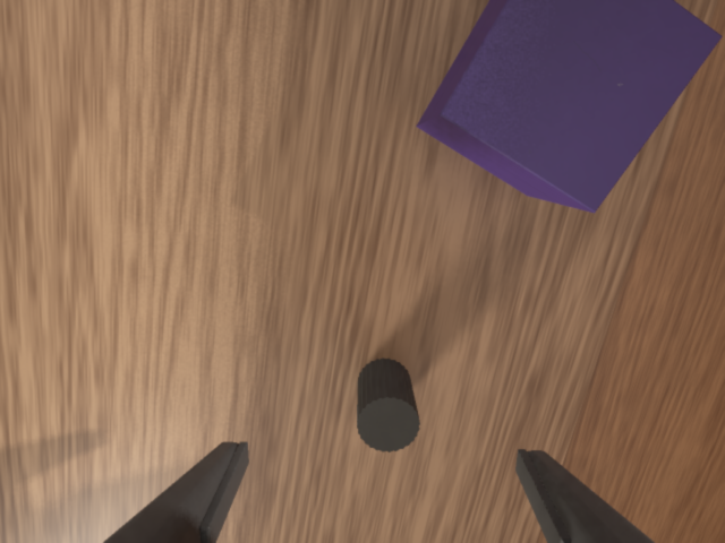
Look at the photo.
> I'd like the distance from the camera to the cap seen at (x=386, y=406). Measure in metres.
About 0.135 m.
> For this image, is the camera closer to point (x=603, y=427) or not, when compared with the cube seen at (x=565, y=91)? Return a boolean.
False
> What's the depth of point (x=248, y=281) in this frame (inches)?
About 6.0 in.
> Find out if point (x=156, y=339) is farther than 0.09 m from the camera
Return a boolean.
True
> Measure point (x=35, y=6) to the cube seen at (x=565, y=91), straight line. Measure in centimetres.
About 15.2 cm.
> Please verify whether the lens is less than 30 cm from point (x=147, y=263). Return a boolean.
True
